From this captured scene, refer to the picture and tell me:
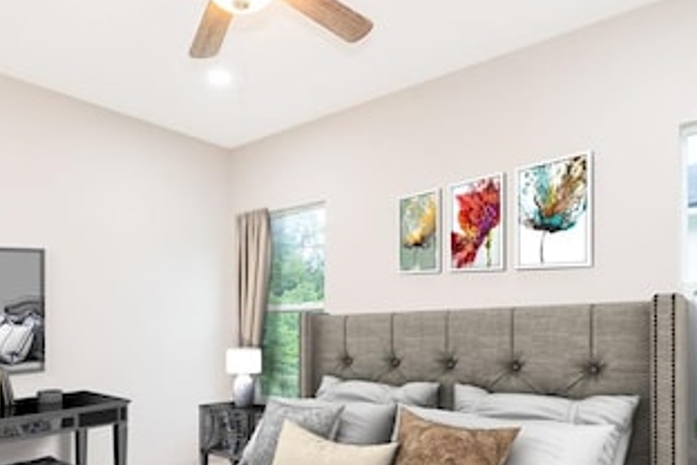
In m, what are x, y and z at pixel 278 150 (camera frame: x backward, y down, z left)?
(-4.50, -0.58, 0.57)

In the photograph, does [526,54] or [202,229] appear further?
[202,229]

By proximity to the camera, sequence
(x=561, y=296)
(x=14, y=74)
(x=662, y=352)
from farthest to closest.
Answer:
(x=14, y=74), (x=561, y=296), (x=662, y=352)

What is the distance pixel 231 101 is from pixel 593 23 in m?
2.10

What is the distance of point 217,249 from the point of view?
4.66 metres

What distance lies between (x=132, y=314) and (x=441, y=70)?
2615mm

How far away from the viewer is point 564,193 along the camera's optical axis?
121 inches

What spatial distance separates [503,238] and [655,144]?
0.77 metres

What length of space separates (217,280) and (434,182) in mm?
2016

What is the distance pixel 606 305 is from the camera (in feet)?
8.67

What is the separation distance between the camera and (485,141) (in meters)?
3.38

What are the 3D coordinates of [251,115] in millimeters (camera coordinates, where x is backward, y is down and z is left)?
(-4144, -783, 708)

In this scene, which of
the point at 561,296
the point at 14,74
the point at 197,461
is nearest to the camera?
the point at 561,296

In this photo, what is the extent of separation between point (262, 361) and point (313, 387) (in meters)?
0.96

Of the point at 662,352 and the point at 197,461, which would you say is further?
the point at 197,461

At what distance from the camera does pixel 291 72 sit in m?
3.51

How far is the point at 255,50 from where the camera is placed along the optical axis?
3.24 meters

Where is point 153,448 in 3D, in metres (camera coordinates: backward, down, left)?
(-3.96, 1.62, 1.47)

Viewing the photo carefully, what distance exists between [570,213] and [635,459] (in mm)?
1203

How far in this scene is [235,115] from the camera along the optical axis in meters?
4.13

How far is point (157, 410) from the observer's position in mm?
4037

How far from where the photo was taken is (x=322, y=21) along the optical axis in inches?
90.5

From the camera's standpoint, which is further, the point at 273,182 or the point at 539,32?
the point at 273,182
